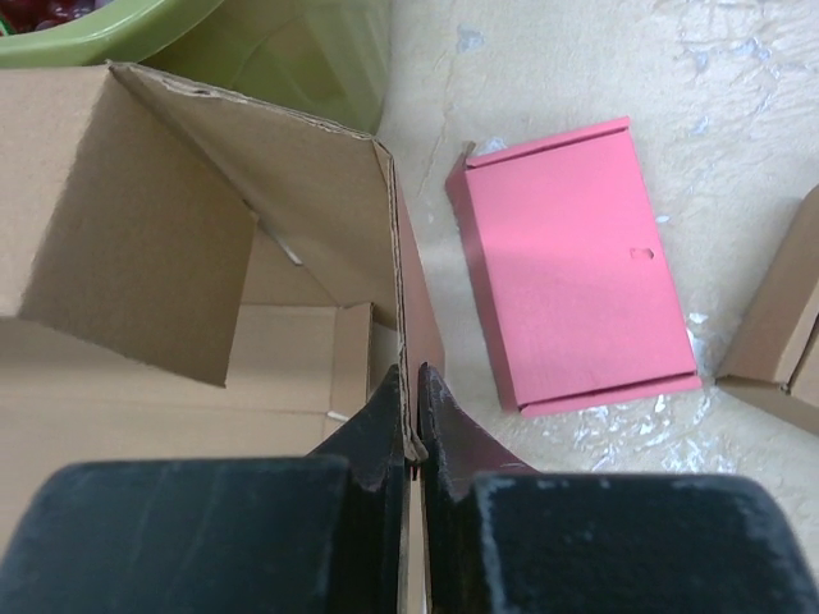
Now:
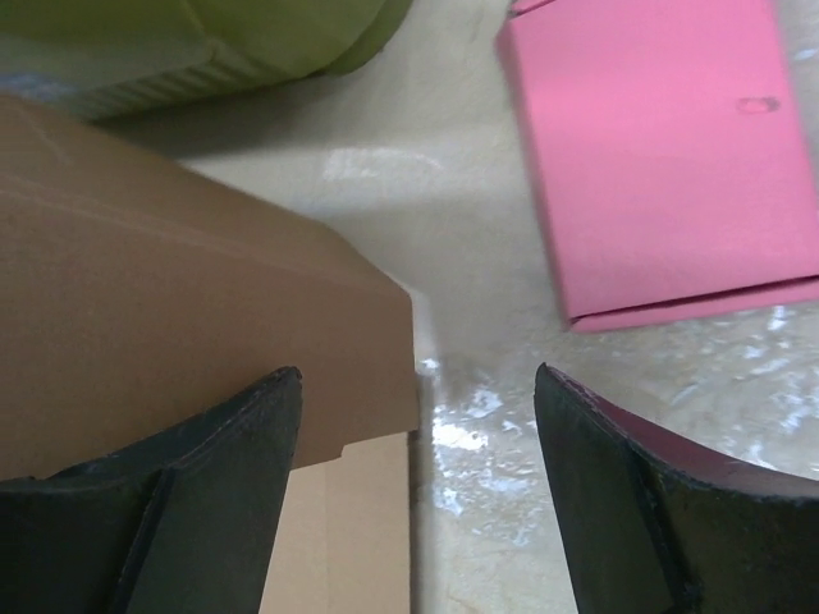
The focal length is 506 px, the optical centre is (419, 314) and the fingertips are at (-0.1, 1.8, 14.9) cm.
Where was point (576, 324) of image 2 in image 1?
[522, 410]
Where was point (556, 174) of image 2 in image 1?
[503, 292]
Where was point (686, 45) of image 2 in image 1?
[594, 207]
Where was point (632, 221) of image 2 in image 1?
[562, 331]
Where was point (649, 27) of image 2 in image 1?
[568, 191]
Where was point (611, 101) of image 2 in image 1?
[543, 241]
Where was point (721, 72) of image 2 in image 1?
[617, 228]
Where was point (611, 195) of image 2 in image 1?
[546, 310]
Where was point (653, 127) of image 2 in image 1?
[574, 262]
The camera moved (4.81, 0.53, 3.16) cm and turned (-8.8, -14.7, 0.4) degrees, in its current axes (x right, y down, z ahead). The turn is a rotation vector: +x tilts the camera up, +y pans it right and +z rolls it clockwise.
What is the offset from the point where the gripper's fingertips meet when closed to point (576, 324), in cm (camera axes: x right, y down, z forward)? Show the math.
Same point in image 1: (522, 410)
Lens distortion: small
Without the rotation = (522, 410) rotated by (8.8, 14.7, -0.4) degrees = (665, 335)
Shift in x = 665 - 576 = 89 px
Pixels from centre = 665 - 419 = 246 px
Depth = (focal length * move right - pixels from centre * move ahead) / shift = (506 * 4.81 - 246 * 3.16) / 89 = (2433.86 - 777.36) / 89 = 1656.5 / 89 = 18.6 cm
Right of the camera = (x - centre x) * depth / focal length = (576 - 419) * 18.6 / 506 = 5.8 cm
Down from the camera = (y - centre y) * depth / focal length = (324 - 314) * 18.6 / 506 = 0.4 cm
From the fingertips = (right, down, depth) - fingertips = (5.8, 0.4, 18.6) - (-0.1, 1.8, 14.9) = (5.9, -1.4, 3.7) cm
Between the fingers? no
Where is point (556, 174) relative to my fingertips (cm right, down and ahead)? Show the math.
Same point in image 1: (503, 292)
Lens distortion: small
Without the rotation = (503, 292) rotated by (8.8, 14.7, -0.4) degrees = (649, 206)
Shift in x = 649 - 556 = 93 px
Pixels from centre = 649 - 419 = 230 px
Depth = (focal length * move right - pixels from centre * move ahead) / shift = (506 * 4.81 - 230 * 3.16) / 93 = (2433.86 - 726.8) / 93 = 1707.06 / 93 = 18.4 cm
Right of the camera = (x - centre x) * depth / focal length = (556 - 419) * 18.4 / 506 = 5.0 cm
Down from the camera = (y - centre y) * depth / focal length = (174 - 314) * 18.4 / 506 = -5.1 cm
From the fingertips = (right, down, depth) - fingertips = (5.0, -5.1, 18.4) - (-0.1, 1.8, 14.9) = (5.1, -6.9, 3.5) cm
Between the fingers? no
